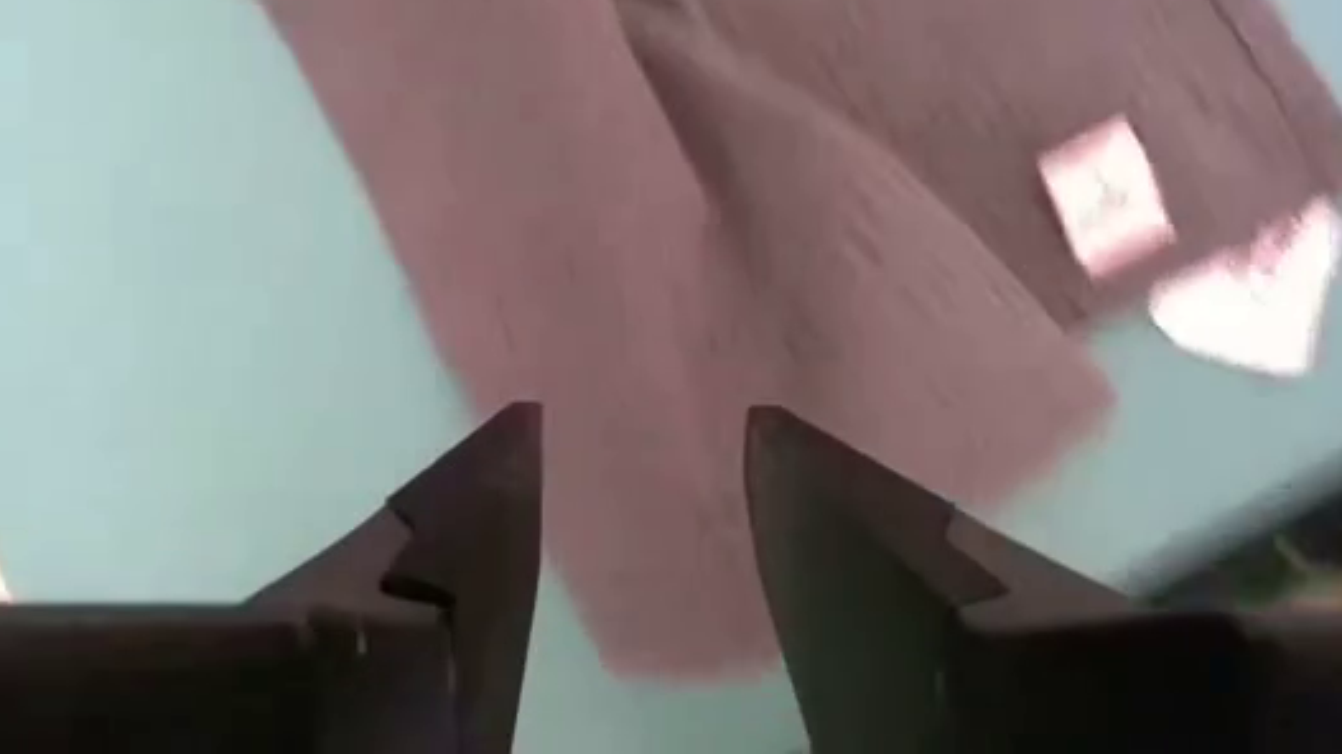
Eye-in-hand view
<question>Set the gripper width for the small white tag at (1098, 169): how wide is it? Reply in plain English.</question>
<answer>The breadth of the small white tag at (1098, 169) is about 2.9 cm.</answer>
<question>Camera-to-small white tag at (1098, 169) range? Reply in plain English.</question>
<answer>The estimated depth of the small white tag at (1098, 169) from the camera is 23.3 cm.</answer>
